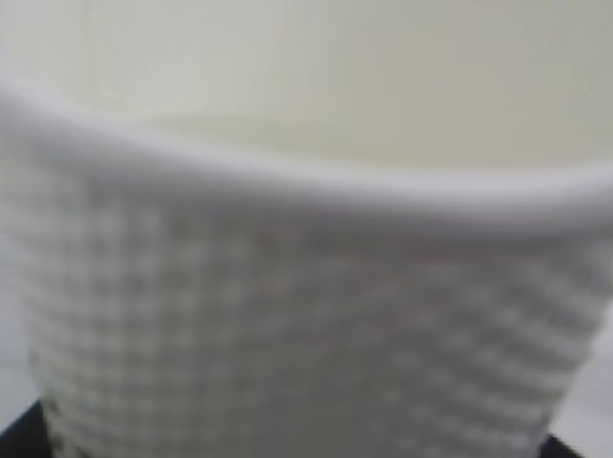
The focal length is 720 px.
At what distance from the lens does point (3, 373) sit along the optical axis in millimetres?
229

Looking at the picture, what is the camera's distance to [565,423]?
0.28 metres

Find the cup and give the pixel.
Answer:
[303,347]

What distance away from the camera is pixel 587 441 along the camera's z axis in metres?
0.27

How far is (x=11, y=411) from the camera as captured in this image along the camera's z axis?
21.5 centimetres
